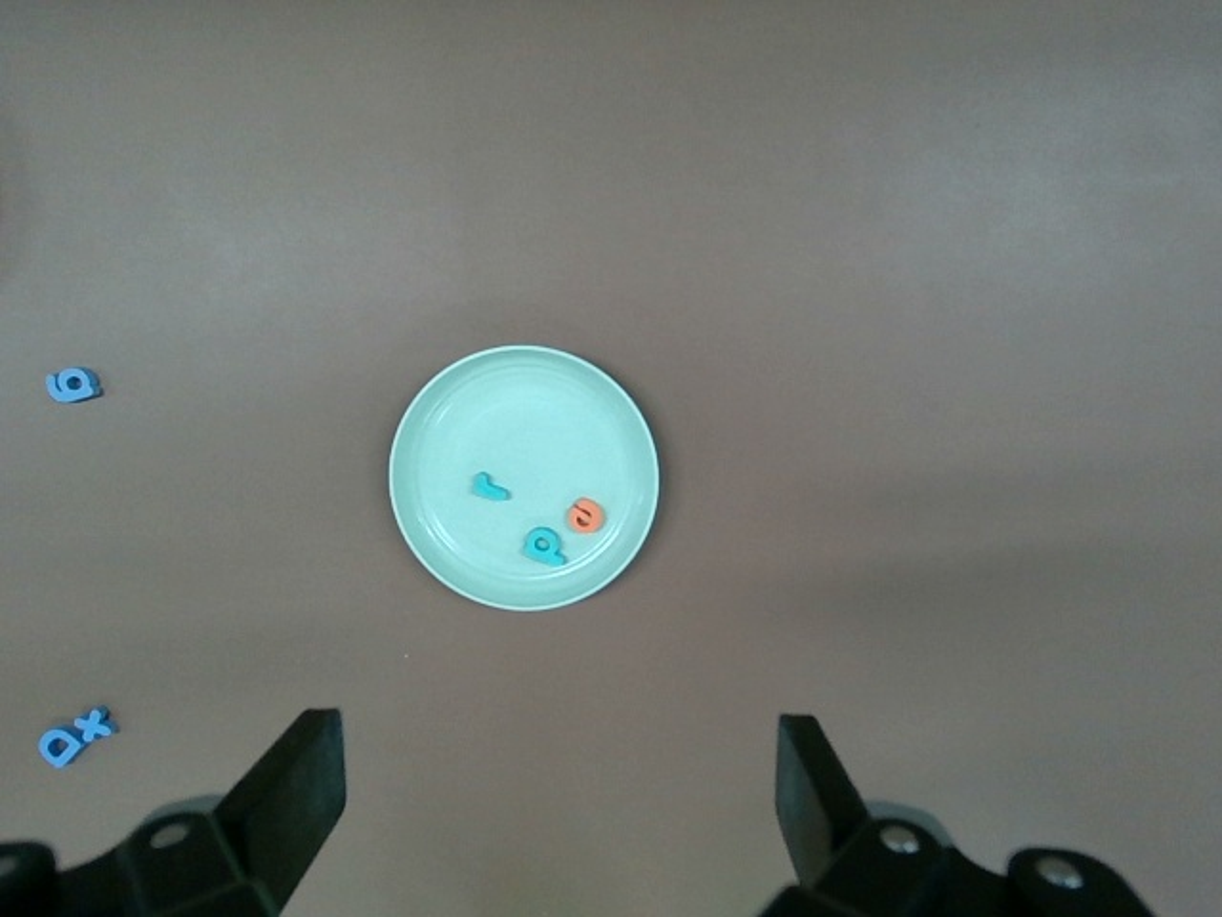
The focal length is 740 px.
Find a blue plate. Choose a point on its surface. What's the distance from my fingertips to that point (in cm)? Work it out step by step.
Where the fingertips would meet: at (567, 730), depth ≈ 16.4 cm
Blue plate: at (524, 457), depth ≈ 56.3 cm
Ahead = object depth − fingertip depth = 56.3 − 16.4 = 39.9 cm
Right of the fingertips ≈ -5.9 cm
Down from the fingertips ≈ -6.3 cm
Distance = √(ahead² + right² + down²) = √(39.9² + (-5.9)² + (-6.3)²) = 40.8 cm
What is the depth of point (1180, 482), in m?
0.568
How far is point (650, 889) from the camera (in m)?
0.628
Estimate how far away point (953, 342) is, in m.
0.552
